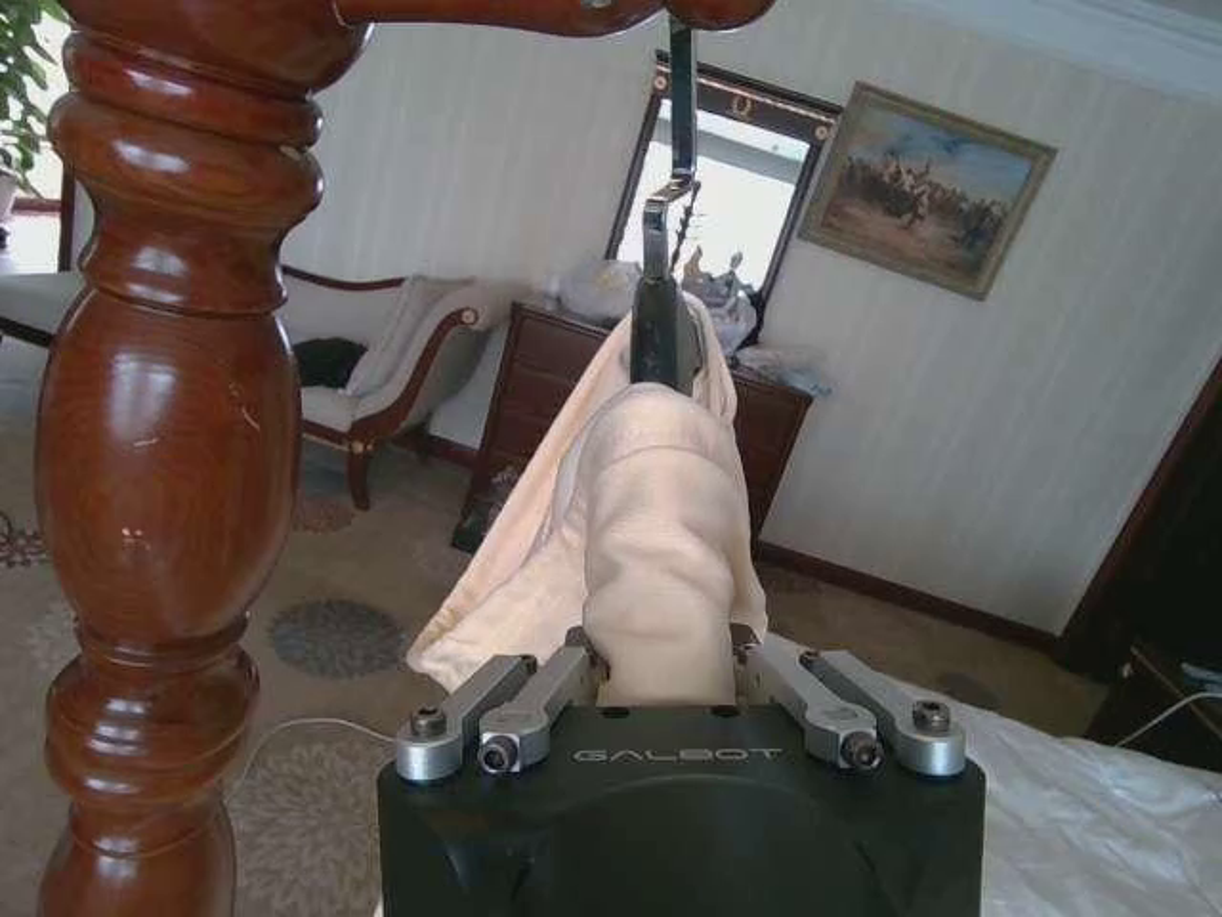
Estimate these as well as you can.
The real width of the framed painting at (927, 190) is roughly 0.81 m.
